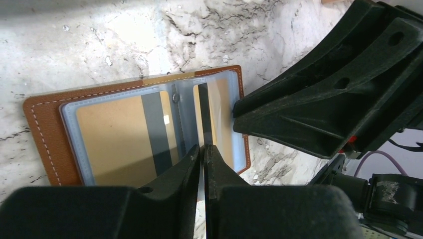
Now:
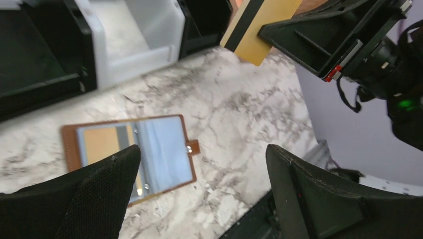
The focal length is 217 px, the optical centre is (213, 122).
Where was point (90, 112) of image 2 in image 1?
[101, 36]
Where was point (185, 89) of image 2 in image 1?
[256, 28]
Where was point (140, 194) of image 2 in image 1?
hidden
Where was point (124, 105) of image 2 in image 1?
[165, 34]
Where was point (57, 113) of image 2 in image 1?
[26, 23]
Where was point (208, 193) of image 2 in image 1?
hidden
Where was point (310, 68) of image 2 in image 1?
moved
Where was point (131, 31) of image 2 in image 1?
out of view
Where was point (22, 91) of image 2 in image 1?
out of view
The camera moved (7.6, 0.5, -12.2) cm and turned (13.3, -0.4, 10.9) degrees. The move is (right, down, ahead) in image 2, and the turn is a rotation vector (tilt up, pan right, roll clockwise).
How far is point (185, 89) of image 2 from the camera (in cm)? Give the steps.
Match in image 1: (256, 28)
Lens distortion: small
With the camera's turn undone = (256, 28) rotated by (-13.3, 0.4, -10.9) degrees = (242, 77)
Parallax in x = 242 − 185 = 57 px
Pixels from centre = 242 − 213 = 29 px
Depth = (focal length × move right − pixels from centre × move ahead) / parallax = (217 × 7.6 − 29 × (-12.2)) / 57 = (1649.2 − (-353.8)) / 57 = 2003 / 57 = 35.1 cm
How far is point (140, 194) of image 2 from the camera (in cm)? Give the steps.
Match in image 1: hidden, so can't triangulate
Depth by eye ≈ 26.0 cm
